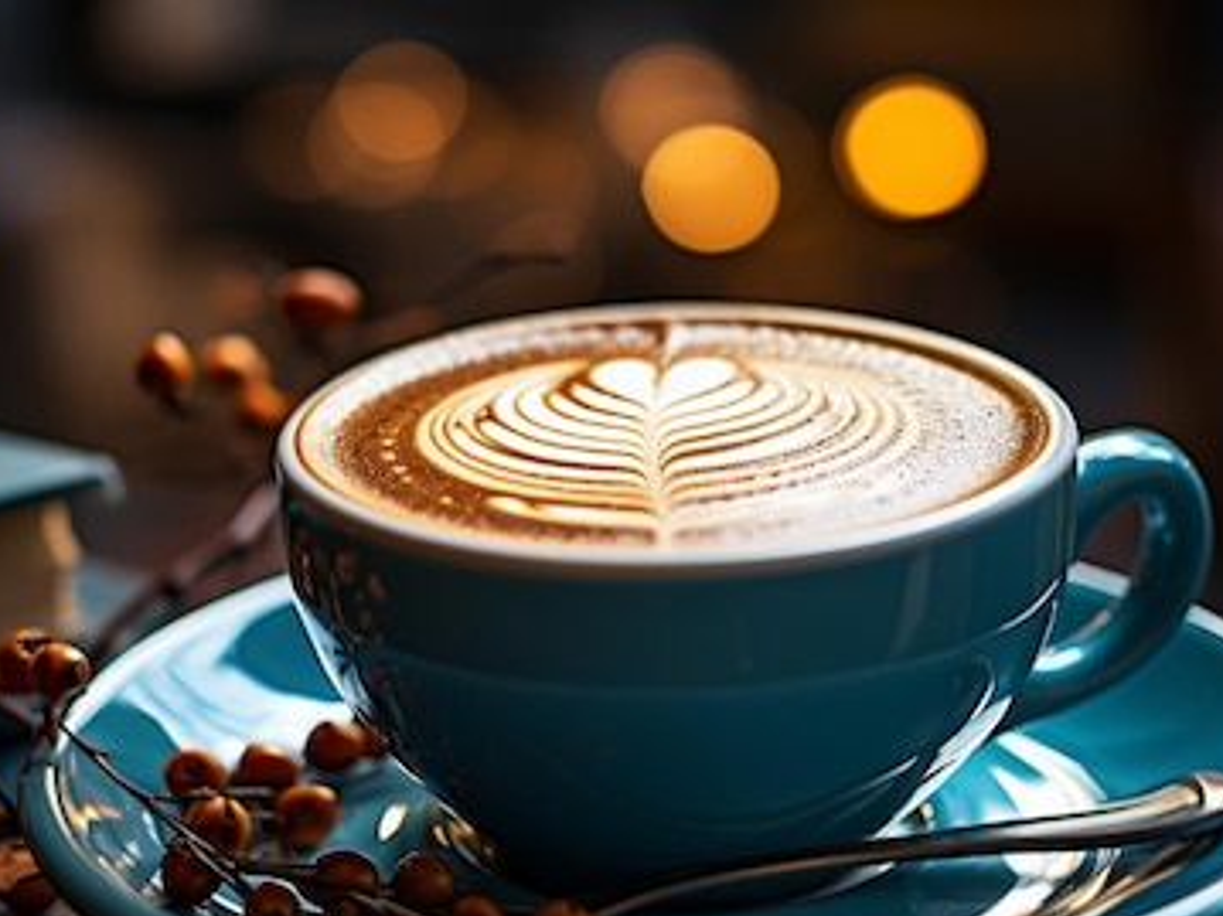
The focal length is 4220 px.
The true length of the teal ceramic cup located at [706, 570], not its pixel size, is 11 cm.
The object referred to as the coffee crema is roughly 9 cm long.
